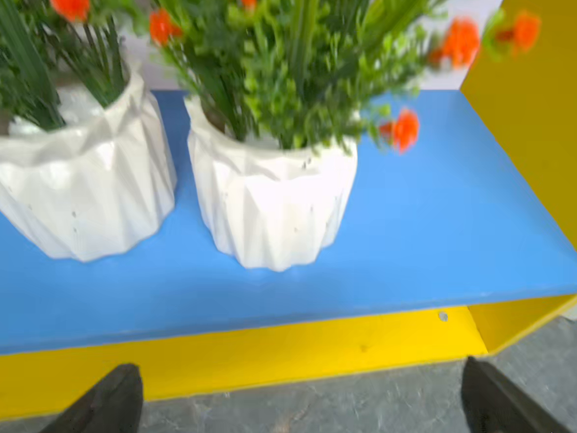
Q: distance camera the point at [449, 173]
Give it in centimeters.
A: ~25.3 cm.
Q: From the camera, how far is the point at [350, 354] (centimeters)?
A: ~30.4 cm.
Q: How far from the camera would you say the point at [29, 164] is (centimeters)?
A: ~14.0 cm.
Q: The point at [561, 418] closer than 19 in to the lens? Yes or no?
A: Yes.
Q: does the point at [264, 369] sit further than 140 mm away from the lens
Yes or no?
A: Yes.
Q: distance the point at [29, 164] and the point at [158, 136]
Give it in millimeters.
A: ~60 mm.
